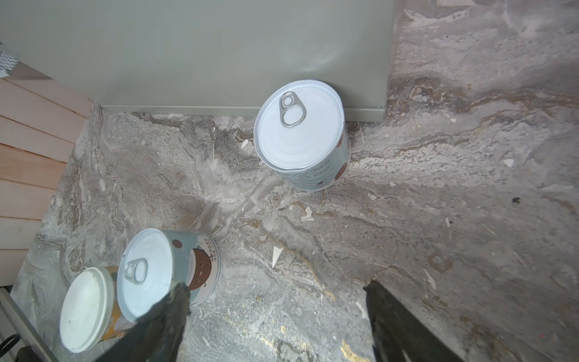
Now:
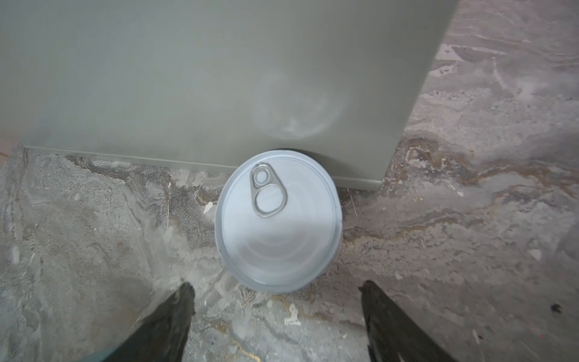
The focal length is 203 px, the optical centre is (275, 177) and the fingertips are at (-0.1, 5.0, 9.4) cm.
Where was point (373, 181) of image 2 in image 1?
[376, 109]
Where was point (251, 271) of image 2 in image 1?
[281, 162]
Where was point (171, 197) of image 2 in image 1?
[216, 138]
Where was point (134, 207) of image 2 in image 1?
[187, 147]
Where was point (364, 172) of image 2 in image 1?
[368, 100]
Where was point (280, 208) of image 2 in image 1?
[301, 120]
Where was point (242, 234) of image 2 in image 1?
[273, 140]
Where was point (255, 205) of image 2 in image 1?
[283, 120]
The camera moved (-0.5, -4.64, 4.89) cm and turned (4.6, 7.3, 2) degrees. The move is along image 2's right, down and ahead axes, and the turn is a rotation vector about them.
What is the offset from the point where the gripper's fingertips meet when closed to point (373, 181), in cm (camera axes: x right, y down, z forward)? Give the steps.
In image 1: (376, 109)
Lens distortion: small, but non-square pixels can throw off triangulation
Depth ~ 14.4 cm
Right of the camera = (x - centre x) * depth / focal length = (373 - 275) * 14.4 / 203 = 7.0 cm
Down from the camera = (y - centre y) * depth / focal length = (181 - 177) * 14.4 / 203 = 0.3 cm
Offset = (right, down, depth) - fingertips = (7.0, 0.3, 14.4) - (-0.1, 5.0, 9.4) = (7.1, -4.7, 5.0) cm
Between the fingers? no
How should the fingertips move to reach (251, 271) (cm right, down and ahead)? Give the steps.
In image 1: (281, 162)
Lens distortion: small
Corrected for the turn = (281, 162) rotated by (-4.6, -7.3, -2) degrees = (255, 179)
Disparity in y = 179 - 271 = -92 px
Pixels from centre = 179 - 177 = 2 px
Depth = (focal length * move down - pixels from centre * move ahead) / disparity = (203 * (-4.64) - 2 * 4.89) / (-92) = (-941.92 - 9.78) / (-92) = -951.7 / (-92) = 10.3 cm
Right of the camera ~ -1.2 cm
Down from the camera ~ 4.5 cm
Offset = (right, down, depth) - fingertips = (-1.2, 4.5, 10.3) - (-0.1, 5.0, 9.4) = (-1.1, -0.5, 0.9) cm
Between the fingers? maybe
